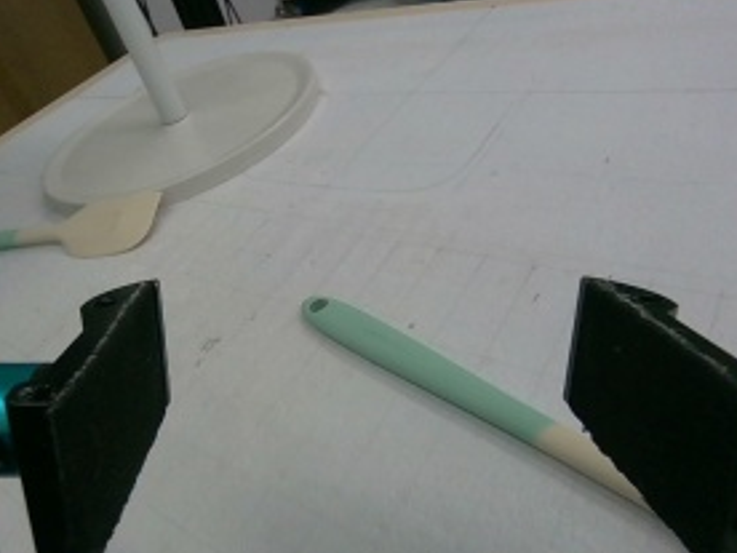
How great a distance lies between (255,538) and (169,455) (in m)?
0.049

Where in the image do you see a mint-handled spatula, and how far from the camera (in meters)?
(436, 367), 0.190 meters

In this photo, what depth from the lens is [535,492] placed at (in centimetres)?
15.8

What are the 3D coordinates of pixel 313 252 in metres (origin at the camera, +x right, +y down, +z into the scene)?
(-0.026, -0.011, 0.265)

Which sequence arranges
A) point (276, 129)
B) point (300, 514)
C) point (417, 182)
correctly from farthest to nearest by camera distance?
point (276, 129), point (417, 182), point (300, 514)

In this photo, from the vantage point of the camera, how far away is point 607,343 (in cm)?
9.3

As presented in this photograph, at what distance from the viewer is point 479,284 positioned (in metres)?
0.223

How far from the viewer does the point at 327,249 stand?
26.3cm

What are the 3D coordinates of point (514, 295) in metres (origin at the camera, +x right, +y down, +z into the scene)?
(0.051, 0.007, 0.215)

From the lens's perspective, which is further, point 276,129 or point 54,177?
point 54,177

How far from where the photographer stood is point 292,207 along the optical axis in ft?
0.984

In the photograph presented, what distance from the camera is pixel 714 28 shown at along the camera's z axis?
326 mm

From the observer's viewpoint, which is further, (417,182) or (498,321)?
(417,182)

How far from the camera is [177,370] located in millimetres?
227

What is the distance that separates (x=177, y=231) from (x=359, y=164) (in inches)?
4.16

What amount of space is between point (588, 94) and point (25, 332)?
0.308 metres

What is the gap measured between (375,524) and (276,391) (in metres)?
0.064

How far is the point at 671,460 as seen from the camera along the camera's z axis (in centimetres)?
7.9
